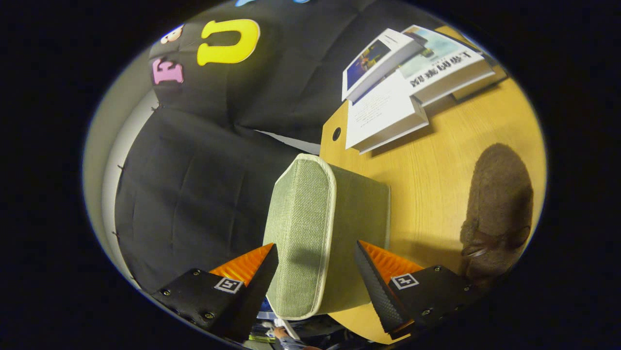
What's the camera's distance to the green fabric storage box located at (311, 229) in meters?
Approximately 0.175 m
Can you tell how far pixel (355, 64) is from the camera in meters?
Approximately 0.282 m
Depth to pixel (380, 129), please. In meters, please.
Approximately 0.218 m
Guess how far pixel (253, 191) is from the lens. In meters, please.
Approximately 0.881 m
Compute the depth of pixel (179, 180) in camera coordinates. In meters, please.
Approximately 0.729 m
